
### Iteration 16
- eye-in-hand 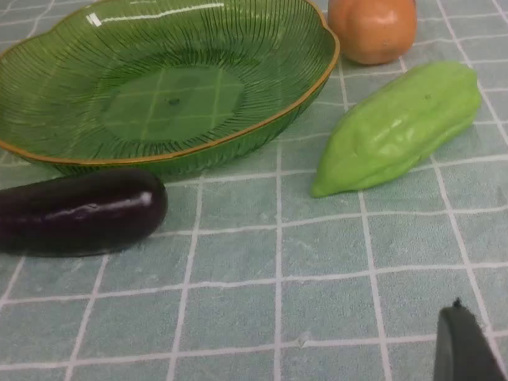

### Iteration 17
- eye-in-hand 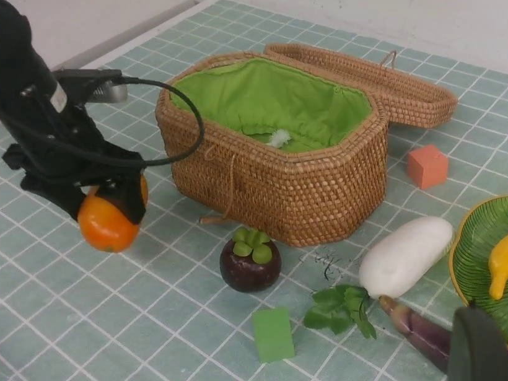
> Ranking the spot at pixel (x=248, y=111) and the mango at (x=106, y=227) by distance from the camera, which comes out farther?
The spot at pixel (x=248, y=111).
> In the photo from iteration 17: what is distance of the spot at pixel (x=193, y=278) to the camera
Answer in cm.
Around 62.6 cm.
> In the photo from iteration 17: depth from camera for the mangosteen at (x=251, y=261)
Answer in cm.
Around 56.6 cm.
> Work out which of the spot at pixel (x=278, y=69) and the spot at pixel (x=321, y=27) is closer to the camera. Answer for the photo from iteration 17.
The spot at pixel (x=278, y=69).
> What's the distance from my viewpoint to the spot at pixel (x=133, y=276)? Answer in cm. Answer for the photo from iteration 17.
Around 64.3 cm.
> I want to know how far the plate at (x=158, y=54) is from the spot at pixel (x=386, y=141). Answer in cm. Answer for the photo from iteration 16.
Around 25.4 cm.
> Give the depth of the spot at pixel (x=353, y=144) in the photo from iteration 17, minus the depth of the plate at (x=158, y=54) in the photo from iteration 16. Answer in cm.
7.7 cm.
